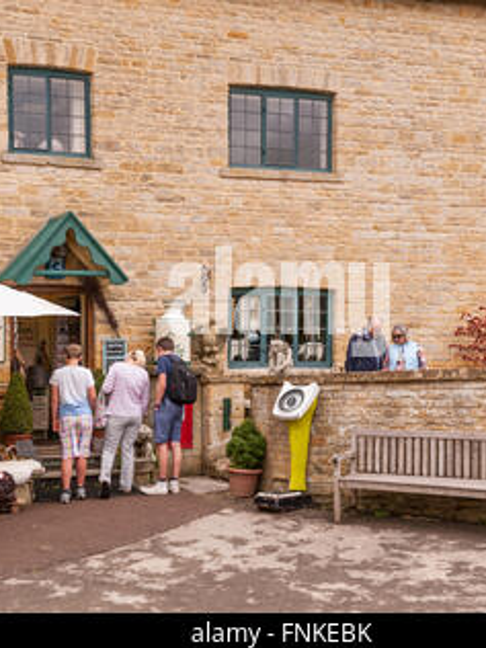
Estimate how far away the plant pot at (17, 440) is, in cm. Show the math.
Edge pixels: (3, 440), (31, 438)
Physical size ≈ 39.1 cm
Apparent size = √((31 - 3)² + (440 - 438)²) = 28 px
Focal length ≈ 810 px
Distance = focal length · physical size / apparent size = 810 · 39.1 / 28 = 1131.1 cm
